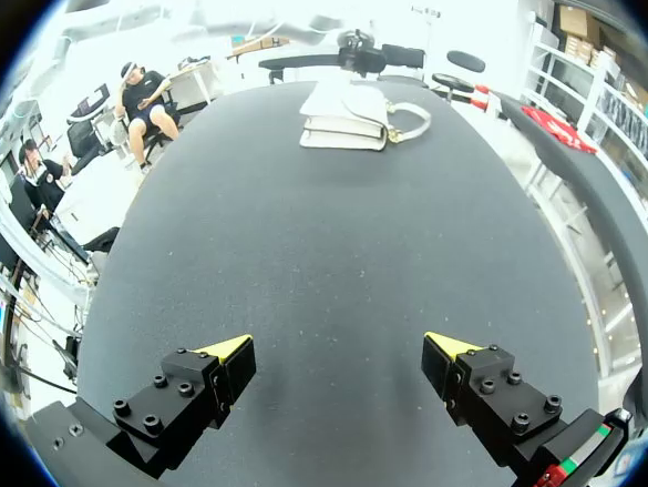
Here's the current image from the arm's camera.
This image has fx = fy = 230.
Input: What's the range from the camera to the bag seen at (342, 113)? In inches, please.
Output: approximately 12.2 in
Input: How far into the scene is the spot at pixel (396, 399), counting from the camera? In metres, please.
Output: approximately 0.149 m
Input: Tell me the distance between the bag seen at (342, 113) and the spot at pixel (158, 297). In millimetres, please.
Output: approximately 342 mm
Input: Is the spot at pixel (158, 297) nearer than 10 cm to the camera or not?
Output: no
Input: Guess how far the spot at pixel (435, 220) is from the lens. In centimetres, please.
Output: approximately 25.4 cm
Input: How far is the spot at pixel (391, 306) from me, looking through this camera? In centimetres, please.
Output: approximately 19.7 cm
